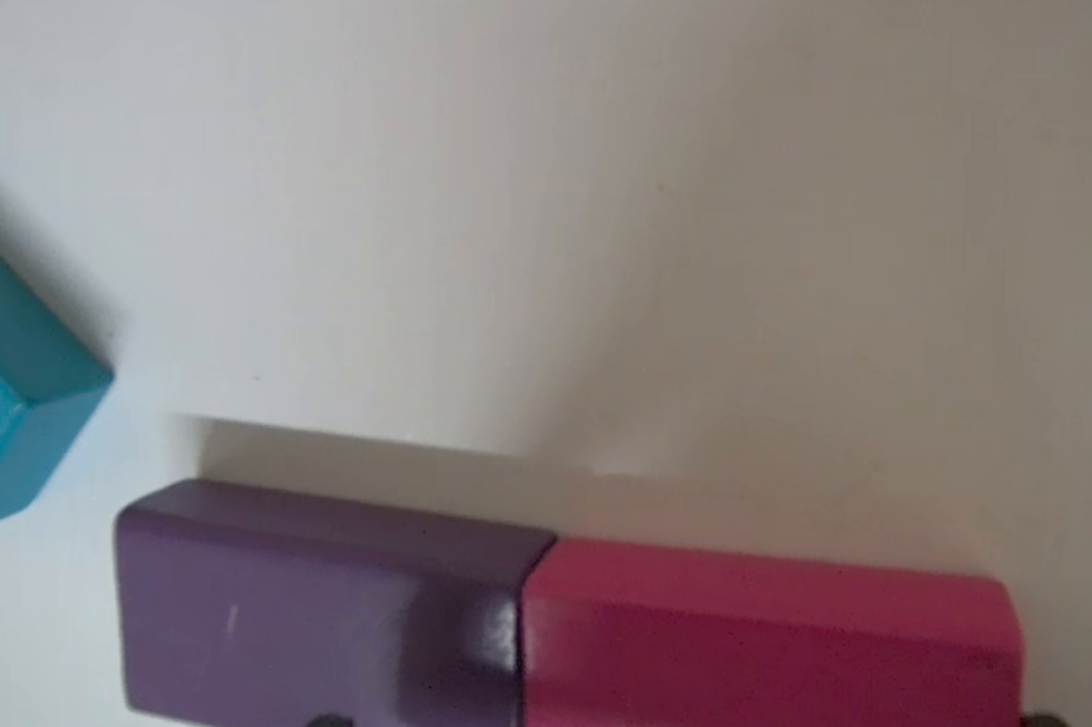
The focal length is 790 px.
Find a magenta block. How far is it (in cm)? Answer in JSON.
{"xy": [738, 691], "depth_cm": 9.4}
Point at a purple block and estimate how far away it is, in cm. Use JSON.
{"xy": [298, 607], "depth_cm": 10.5}
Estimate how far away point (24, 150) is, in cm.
11.7
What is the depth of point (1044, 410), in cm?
9.9
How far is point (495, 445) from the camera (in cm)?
11.3
